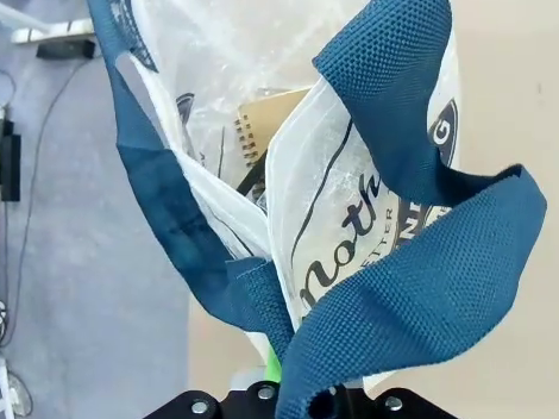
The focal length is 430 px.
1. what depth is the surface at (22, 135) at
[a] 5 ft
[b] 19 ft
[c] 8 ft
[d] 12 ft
a
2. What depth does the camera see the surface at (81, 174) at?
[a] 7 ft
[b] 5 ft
b
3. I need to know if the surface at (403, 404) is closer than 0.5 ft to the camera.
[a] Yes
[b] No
a
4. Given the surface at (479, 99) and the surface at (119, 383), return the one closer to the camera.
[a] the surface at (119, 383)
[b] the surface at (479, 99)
b
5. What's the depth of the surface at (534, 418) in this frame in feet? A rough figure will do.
1 ft
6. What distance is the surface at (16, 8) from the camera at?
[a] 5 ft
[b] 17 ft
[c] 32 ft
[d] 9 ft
a
